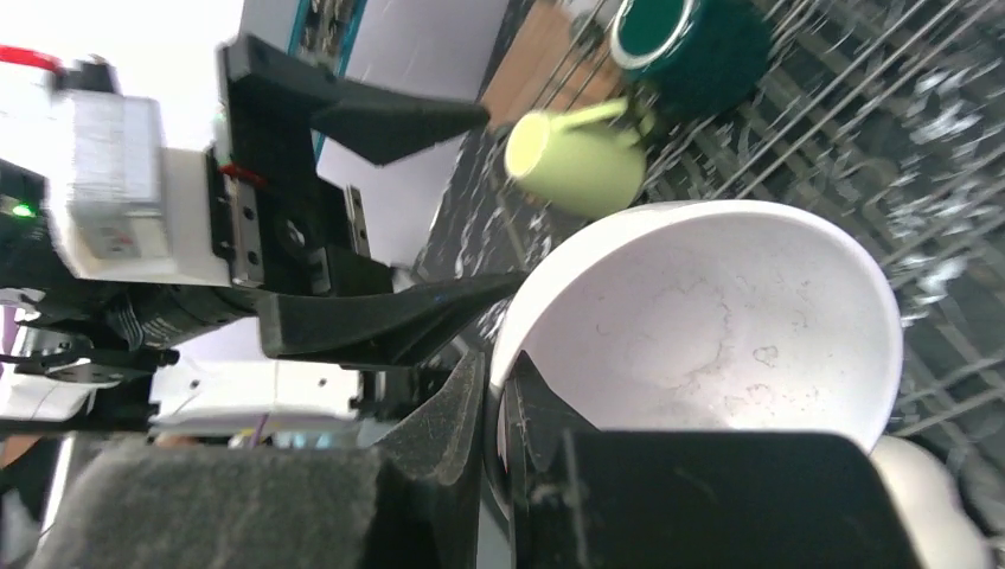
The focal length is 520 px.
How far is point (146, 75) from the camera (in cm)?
61.8
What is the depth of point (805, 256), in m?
0.13
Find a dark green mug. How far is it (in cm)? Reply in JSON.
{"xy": [689, 44], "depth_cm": 33.6}
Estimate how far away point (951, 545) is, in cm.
23.1
